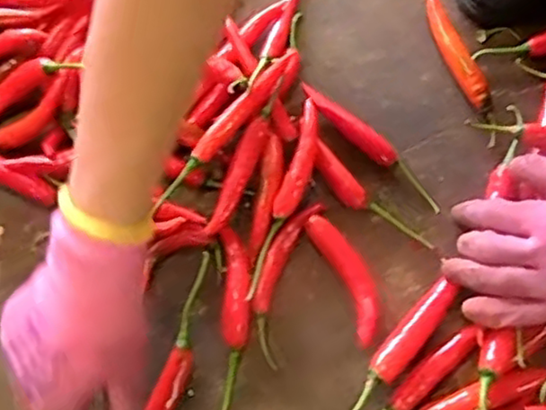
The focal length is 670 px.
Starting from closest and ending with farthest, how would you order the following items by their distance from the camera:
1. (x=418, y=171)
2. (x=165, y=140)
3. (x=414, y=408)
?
(x=165, y=140)
(x=414, y=408)
(x=418, y=171)

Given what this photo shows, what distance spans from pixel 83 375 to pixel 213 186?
21.6 centimetres

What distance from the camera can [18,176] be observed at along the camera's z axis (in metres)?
0.536

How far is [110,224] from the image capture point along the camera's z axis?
0.371 metres

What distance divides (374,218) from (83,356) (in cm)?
27.6

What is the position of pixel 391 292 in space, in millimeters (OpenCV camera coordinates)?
(96, 70, 551)

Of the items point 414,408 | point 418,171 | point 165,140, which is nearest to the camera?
point 165,140

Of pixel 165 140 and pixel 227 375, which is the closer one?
pixel 165 140

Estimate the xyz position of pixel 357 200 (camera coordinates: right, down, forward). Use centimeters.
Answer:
(7.0, -0.5, 55.6)

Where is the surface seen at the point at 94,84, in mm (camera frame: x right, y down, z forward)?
(-98, -66, 359)

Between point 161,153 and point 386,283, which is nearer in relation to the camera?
point 161,153

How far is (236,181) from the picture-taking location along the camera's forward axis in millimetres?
538

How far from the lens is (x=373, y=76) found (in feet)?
1.962

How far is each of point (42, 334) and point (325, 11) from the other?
0.375 m

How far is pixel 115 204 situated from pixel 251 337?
0.196 m

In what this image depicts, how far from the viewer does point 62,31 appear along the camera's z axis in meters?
0.569

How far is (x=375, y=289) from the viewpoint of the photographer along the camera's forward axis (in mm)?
531

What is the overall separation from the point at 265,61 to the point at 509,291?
0.868 feet

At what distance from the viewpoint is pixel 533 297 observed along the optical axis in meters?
0.500

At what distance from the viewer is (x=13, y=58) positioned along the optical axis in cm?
56.3

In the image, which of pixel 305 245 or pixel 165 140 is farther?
pixel 305 245

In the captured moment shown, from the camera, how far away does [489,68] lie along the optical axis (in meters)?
0.601

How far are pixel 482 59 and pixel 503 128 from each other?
0.085m
